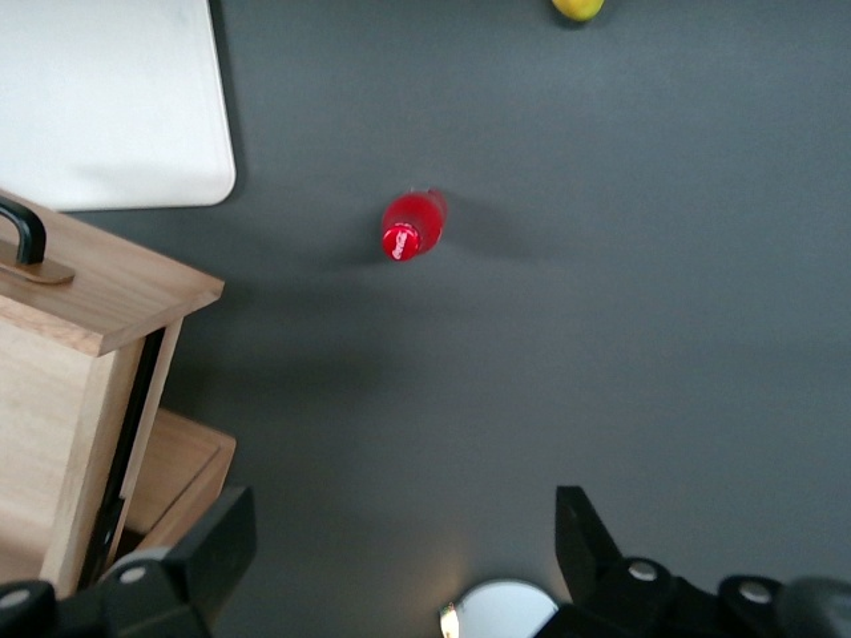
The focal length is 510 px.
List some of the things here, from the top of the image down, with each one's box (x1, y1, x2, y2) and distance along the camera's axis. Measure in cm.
1. white tray: [0, 0, 235, 210], 53.0 cm
2. red bottle: [382, 189, 447, 261], 39.0 cm
3. wooden cabinet: [0, 191, 223, 595], 41.3 cm

